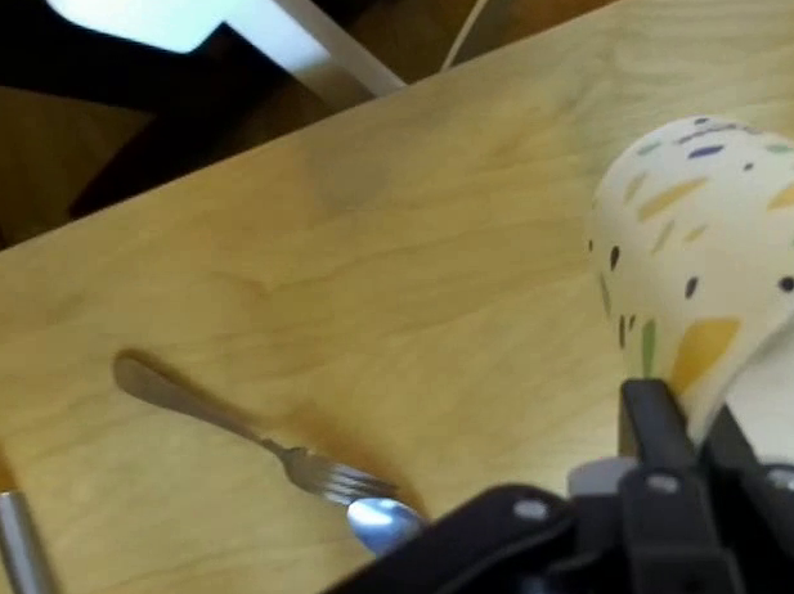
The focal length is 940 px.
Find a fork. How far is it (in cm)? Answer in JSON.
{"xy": [319, 475], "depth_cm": 62.3}
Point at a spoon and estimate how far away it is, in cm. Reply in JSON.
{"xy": [387, 520], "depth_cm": 61.5}
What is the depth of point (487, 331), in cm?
60.3
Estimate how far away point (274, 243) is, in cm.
61.5
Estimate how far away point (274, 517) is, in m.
0.646
